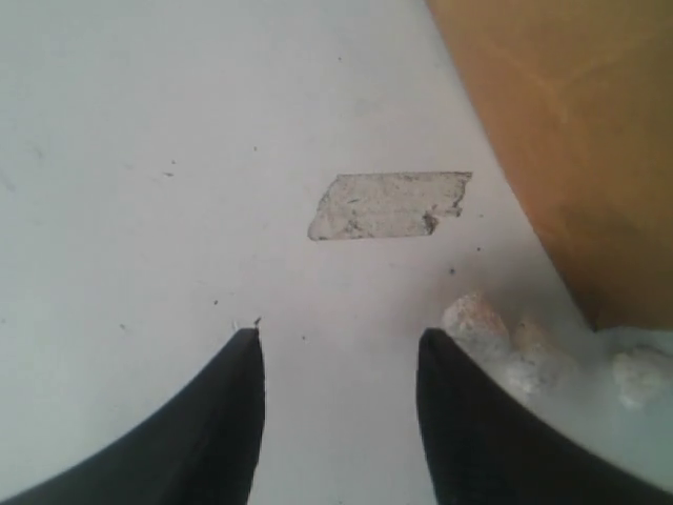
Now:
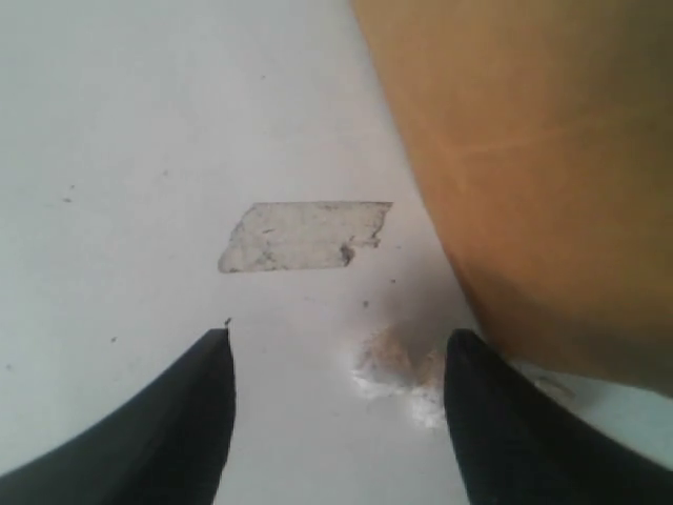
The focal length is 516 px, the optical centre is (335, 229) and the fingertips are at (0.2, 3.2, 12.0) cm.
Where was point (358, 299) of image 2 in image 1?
[444, 266]
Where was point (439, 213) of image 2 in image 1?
[522, 178]
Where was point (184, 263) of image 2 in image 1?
[276, 232]
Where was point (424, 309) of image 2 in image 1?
[512, 276]
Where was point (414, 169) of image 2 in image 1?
[492, 141]
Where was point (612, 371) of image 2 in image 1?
out of view
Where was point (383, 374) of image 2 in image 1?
[479, 335]
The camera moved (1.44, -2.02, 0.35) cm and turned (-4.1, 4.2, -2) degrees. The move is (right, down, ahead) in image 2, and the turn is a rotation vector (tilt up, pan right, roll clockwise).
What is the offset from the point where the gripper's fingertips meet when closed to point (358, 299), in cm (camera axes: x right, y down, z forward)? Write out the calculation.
Match in image 1: (444, 266)
Lens distortion: small
Corrected for the turn = (444, 266) rotated by (4.1, -4.2, 2) degrees = (404, 232)
Parallax in y = 232 - 299 = -67 px
Pixels from centre = 232 - 229 = 3 px
Depth = (focal length · move down - pixels from centre · move ahead) / parallax = (516 · (-2.02) - 3 · 0.35) / (-67) = (-1042.32 - 1.05) / (-67) = -1043.37 / (-67) = 15.6 cm
Right of the camera = (x - centre x) · depth / focal length = (358 - 335) · 15.6 / 516 = 0.7 cm
Down from the camera = (y - centre y) · depth / focal length = (299 - 229) · 15.6 / 516 = 2.1 cm
From the fingertips = (right, down, depth) - fingertips = (0.7, 2.1, 15.6) - (0.2, 3.2, 12.0) = (0.5, -1.1, 3.6) cm
Would closing now pinch that exact spot? no
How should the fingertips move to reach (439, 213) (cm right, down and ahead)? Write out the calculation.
Match in image 1: (522, 178)
Lens distortion: small
Corrected for the turn = (522, 178) rotated by (4.1, -4.2, 2) degrees = (484, 148)
Parallax in y = 148 - 213 = -65 px
Pixels from centre = 148 - 229 = -81 px
Depth = (focal length · move down - pixels from centre · move ahead) / parallax = (516 · (-2.02) - (-81) · 0.35) / (-65) = (-1042.32 - (-28.35)) / (-65) = -1013.97 / (-65) = 15.6 cm
Right of the camera = (x - centre x) · depth / focal length = (439 - 335) · 15.6 / 516 = 3.1 cm
Down from the camera = (y - centre y) · depth / focal length = (213 - 229) · 15.6 / 516 = -0.5 cm
From the fingertips = (right, down, depth) - fingertips = (3.1, -0.5, 15.6) - (0.2, 3.2, 12.0) = (2.9, -3.7, 3.6) cm
Would closing now pinch that exact spot? no
